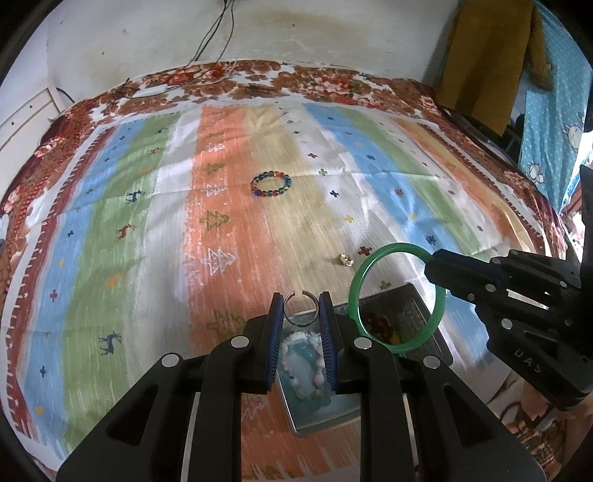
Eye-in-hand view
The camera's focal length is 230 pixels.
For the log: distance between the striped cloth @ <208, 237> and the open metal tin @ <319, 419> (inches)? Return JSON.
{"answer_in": 9.6}
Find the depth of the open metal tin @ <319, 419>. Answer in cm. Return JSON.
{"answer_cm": 16.2}
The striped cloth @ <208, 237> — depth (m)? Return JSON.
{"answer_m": 0.276}
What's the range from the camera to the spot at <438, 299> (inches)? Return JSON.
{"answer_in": 5.2}
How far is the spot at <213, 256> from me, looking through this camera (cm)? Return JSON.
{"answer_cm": 26.2}
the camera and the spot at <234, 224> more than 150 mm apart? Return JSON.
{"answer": true}
